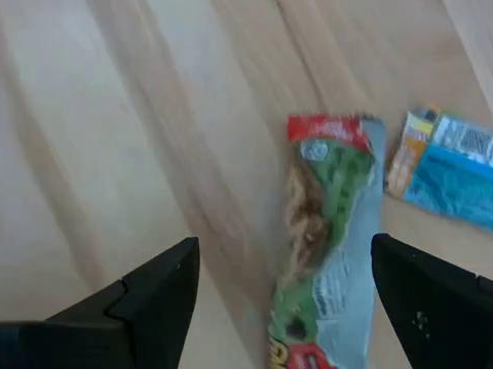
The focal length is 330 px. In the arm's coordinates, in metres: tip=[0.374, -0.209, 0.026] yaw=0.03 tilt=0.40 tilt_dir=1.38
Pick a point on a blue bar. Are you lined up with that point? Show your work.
Blue bar: at (486, 179)
Going straight down, the gripper lands at: (270, 237)
Gap right in the picture ≈ 0.083 m
Gap up in the picture ≈ 0.023 m
Picture right, in the arm's axes = (cos(yaw), sin(yaw)) = (cos(0.03), sin(0.03)) = (1.000, 0.030)
Picture up, in the arm's axes = (-sin(yaw), cos(yaw)) = (-0.030, 1.000)
Move = gap right × picture right + gap up × picture up = 0.083 × (1.000, 0.030) + 0.023 × (-0.030, 1.000) = (0.082, 0.025) m
Target = tip + move = (0.374, -0.209) + (0.082, 0.025) = (0.456, -0.184) m
Length of the move = √(0.082² + 0.025²) = 0.086 m
Lined up (within 0.02 m)? 0.086 ≥ 0.02, so no
